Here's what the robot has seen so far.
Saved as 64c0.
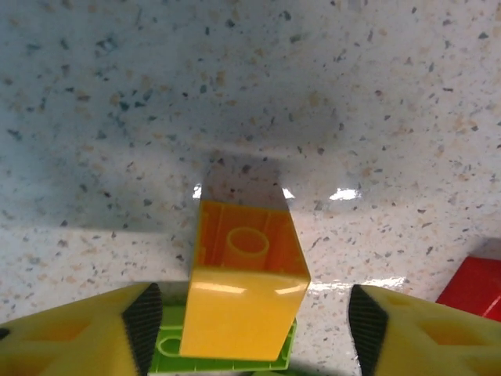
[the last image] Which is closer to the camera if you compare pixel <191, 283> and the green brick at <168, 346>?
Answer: Pixel <191, 283>
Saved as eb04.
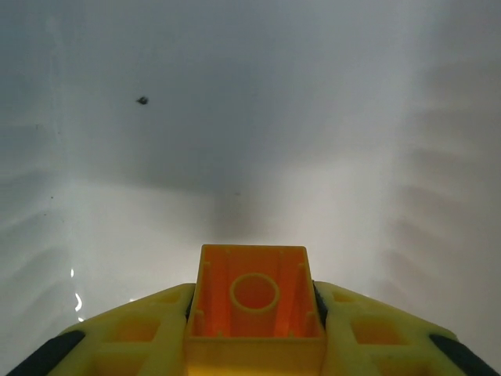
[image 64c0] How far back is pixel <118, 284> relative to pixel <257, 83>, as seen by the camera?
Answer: 1.3 in
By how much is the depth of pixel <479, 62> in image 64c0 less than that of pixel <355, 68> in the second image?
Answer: 1.1 in
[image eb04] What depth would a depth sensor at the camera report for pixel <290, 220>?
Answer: 5.1 in
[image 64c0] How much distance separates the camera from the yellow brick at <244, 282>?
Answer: 3.2 in
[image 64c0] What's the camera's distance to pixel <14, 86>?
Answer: 3.2 in
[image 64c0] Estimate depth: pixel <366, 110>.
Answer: 3.6 in
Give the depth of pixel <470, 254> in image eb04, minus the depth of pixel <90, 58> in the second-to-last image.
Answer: 0.9 in
